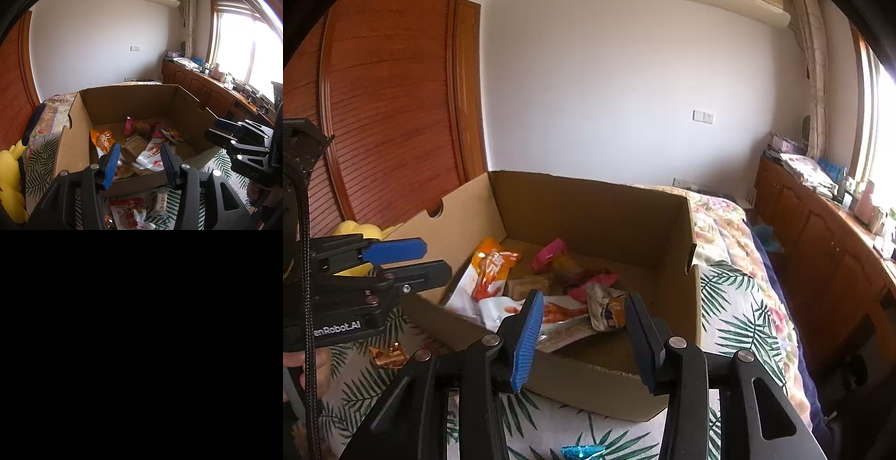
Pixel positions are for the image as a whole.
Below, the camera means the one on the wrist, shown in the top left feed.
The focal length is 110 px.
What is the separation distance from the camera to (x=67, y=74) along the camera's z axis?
4.776 feet

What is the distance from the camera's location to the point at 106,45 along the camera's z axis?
1442mm

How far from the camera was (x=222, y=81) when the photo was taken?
117.4 cm

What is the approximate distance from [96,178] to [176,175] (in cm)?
5.9

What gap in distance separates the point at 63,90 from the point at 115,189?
2.10 meters

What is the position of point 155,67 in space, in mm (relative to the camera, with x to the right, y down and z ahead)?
(290, -1000, 2025)

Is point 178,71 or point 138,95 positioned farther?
point 178,71

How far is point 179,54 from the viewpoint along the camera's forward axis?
5.541ft

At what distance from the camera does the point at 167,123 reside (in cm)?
36.0

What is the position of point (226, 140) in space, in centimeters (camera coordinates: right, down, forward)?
(11.3, 3.0, 10.7)

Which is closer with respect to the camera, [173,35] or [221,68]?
[221,68]

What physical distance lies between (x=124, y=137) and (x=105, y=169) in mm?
229

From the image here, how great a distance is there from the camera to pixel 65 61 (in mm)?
1303

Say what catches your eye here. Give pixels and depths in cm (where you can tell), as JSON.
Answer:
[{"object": "small white bar", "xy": [162, 203], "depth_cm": 15.5}, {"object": "pink packet", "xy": [128, 124], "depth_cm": 30.2}, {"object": "cardboard box", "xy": [127, 102], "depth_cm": 31.2}, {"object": "orange packet", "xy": [101, 139], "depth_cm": 25.6}, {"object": "leaf-print bedspread", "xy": [42, 155]}]

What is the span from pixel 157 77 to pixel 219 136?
88.69 inches

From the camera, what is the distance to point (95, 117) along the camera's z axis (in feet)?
1.01

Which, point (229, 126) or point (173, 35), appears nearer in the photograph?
point (229, 126)

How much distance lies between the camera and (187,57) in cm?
161.7
